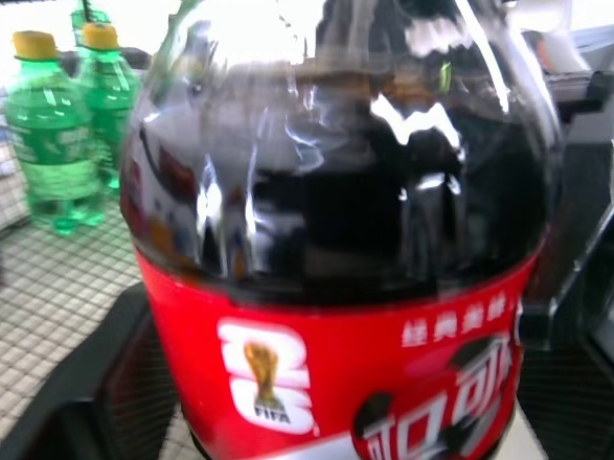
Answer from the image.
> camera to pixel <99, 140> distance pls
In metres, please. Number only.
0.364
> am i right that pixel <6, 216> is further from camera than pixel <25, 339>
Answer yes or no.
Yes.
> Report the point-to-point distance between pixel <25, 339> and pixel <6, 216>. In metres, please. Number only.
0.143
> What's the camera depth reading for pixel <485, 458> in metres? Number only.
0.069
